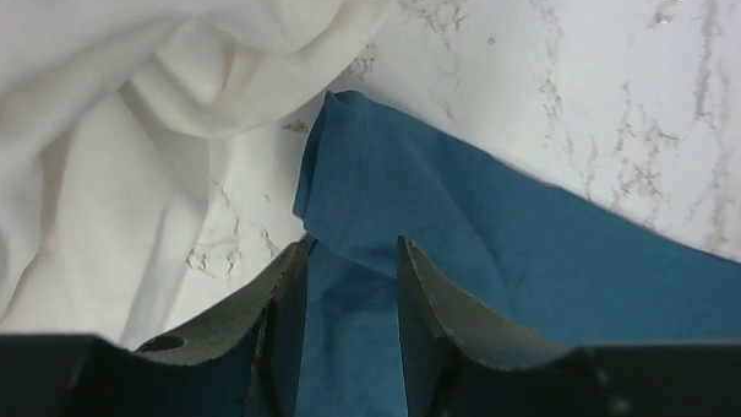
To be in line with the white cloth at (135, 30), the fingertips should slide 0.052 m left.
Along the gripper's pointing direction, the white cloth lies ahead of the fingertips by 0.023 m.
